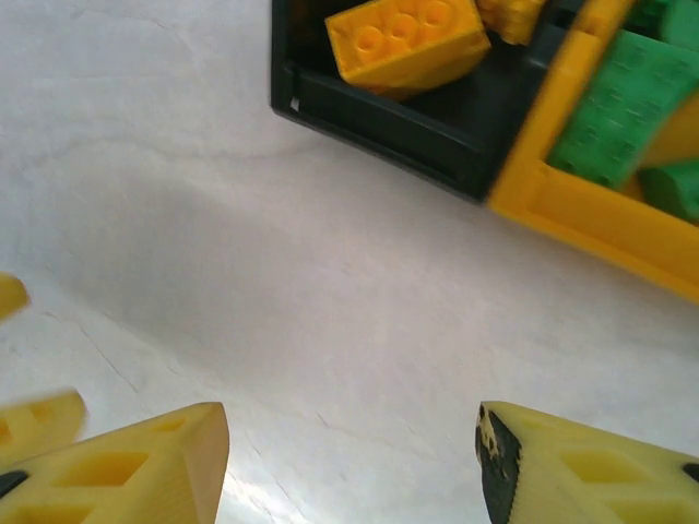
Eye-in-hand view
**How far away does the spot at (447, 416) sit from the point where this was shot (m)?**
0.212 m

**Along the optical axis, what's the offset from the spot at (563, 222) to the spot at (60, 342) (m)?**
0.086 m

**How far off is the spot at (398, 93) from the spot at (600, 235) (m)?**
0.118 m

**is the spot at (600, 235) further away than 0.08 m from cam
Write 1 for yes and 0 for no.**
1

